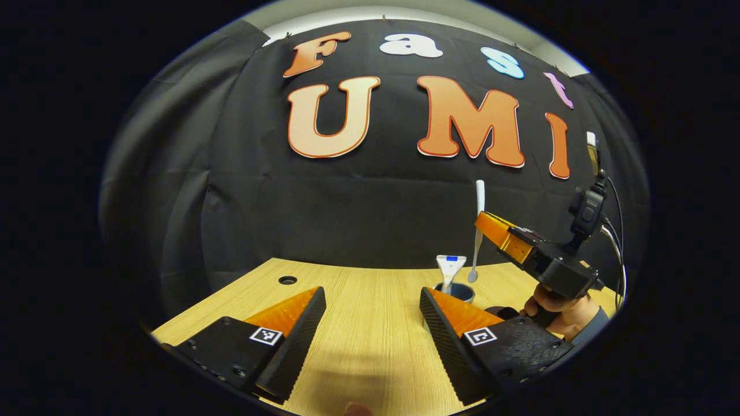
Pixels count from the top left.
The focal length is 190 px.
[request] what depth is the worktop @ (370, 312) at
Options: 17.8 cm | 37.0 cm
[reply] 37.0 cm
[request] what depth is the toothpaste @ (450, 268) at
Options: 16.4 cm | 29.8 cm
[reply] 29.8 cm
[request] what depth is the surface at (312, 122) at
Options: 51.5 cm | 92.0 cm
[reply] 51.5 cm
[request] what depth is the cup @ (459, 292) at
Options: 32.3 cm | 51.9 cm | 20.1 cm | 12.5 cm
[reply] 32.3 cm
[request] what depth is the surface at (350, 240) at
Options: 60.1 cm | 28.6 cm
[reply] 60.1 cm
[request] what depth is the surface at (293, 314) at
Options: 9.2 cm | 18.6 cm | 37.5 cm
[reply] 9.2 cm
